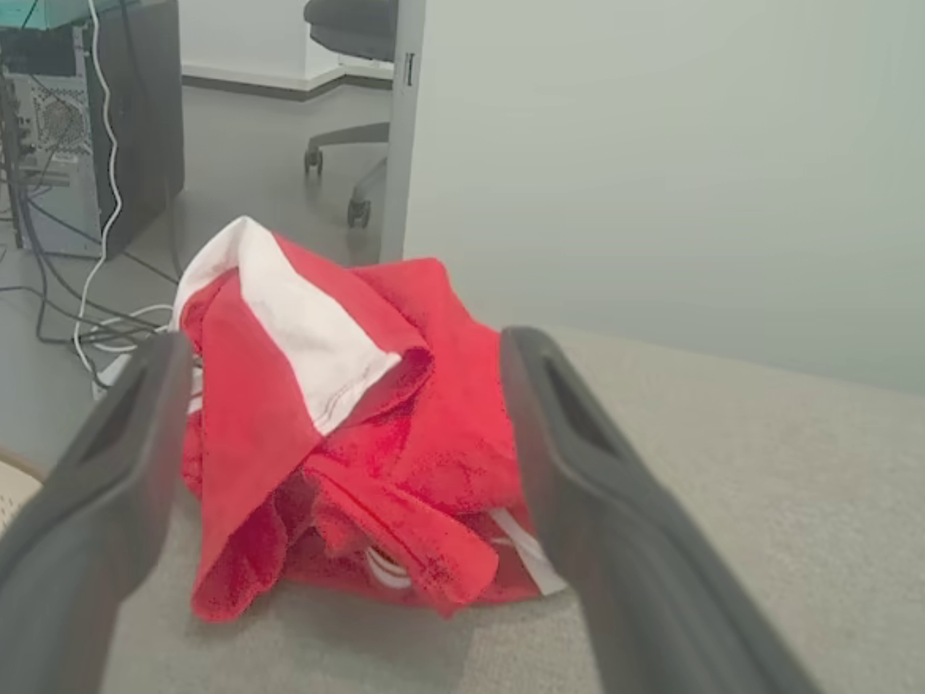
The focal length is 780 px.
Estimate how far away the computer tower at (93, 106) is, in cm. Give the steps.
Actual size: about 46.1 cm
Edges: (82, 19), (113, 254)
Size in pixels = sqrt((113 - 82)^2 + (254 - 19)^2) = 237 px
Depth = focal length * actual size / size in pixels = 780 * 46.1 / 237 = 151.7 cm
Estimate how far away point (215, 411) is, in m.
0.364
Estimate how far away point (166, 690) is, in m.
0.298
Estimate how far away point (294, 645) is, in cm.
31.4
